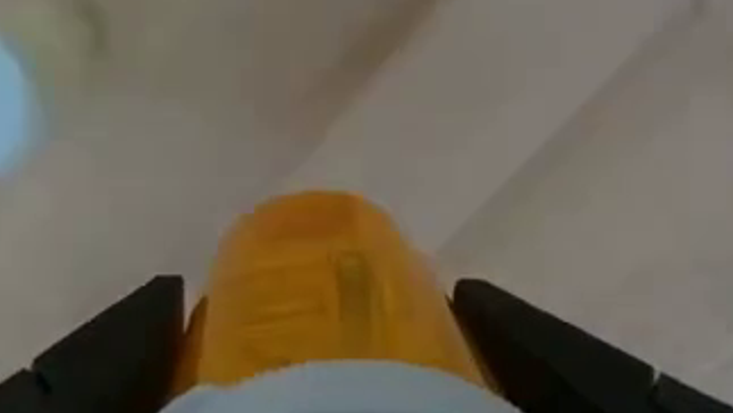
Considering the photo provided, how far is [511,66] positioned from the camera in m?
0.196

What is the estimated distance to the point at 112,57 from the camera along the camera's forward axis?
0.178 m

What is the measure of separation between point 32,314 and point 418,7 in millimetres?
138

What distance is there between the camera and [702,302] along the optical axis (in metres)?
0.236

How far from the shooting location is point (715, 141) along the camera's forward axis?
214 millimetres

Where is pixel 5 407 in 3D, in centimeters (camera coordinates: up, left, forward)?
(-1.8, 3.3, 6.3)

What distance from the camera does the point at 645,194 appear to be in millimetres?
217

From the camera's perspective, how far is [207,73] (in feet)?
0.603

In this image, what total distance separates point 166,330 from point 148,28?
11.1 centimetres

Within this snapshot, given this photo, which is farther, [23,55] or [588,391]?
[23,55]

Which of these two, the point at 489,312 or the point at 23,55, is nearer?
the point at 489,312

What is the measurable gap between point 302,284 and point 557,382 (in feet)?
0.092

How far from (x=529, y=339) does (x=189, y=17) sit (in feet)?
0.413

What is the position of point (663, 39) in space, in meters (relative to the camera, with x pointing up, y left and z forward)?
(0.043, -0.075, 0.199)

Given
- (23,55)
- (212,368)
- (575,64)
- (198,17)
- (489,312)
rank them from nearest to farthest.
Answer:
(212,368) < (489,312) < (23,55) < (198,17) < (575,64)

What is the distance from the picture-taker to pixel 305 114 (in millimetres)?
192

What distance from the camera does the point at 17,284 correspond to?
20.0 cm
